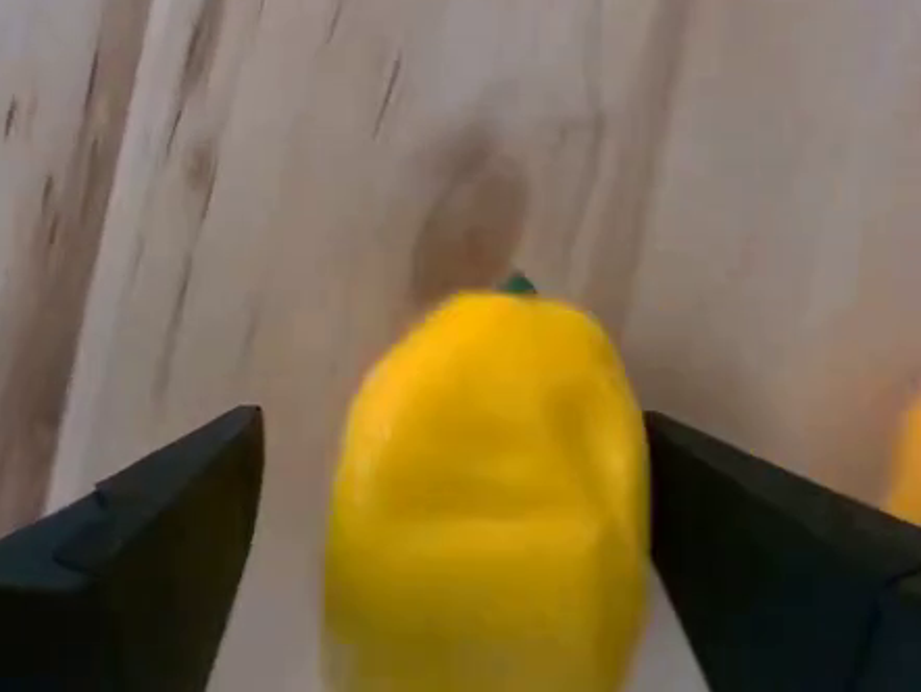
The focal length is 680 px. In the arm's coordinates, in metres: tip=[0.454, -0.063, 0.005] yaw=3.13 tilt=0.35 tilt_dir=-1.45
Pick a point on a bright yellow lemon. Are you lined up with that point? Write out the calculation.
Bright yellow lemon: at (490, 490)
Where the gripper would land: (458, 442)
Gap right in the image ≈ 0.003 m
Gap up in the image ≈ -0.002 m
Image right, in the arm's axes = (cos(yaw), sin(yaw)) = (cos(3.13), sin(3.13)) = (-1.000, 0.012)
Image up, in the arm's axes = (-sin(yaw), cos(yaw)) = (-0.012, -1.000)
Move = gap right × image right + gap up × image up = 0.003 × (-1.000, 0.012) + (-0.002) × (-0.012, -1.000) = (-0.003, 0.002) m
New position = tip + move = (0.454, -0.063) + (-0.003, 0.002) = (0.451, -0.061) m
Distance to move = √((-0.003)² + 0.002²) = 0.004 m
Lined up (within 0.02 m)? 0.004 < 0.02, so yes
